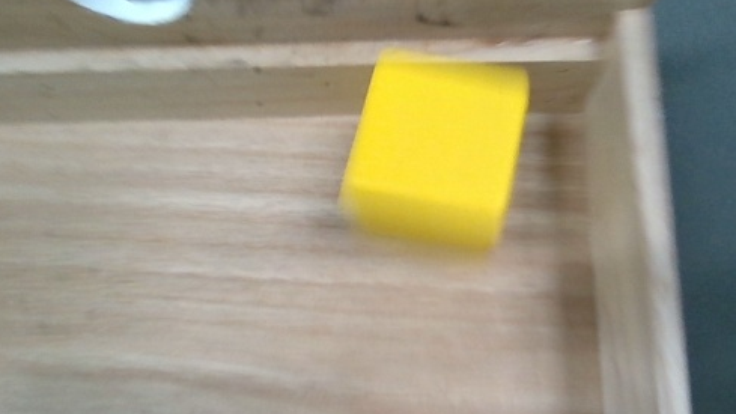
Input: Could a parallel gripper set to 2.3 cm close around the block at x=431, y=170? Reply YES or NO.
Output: NO
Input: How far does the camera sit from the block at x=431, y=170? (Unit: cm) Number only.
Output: 18.1
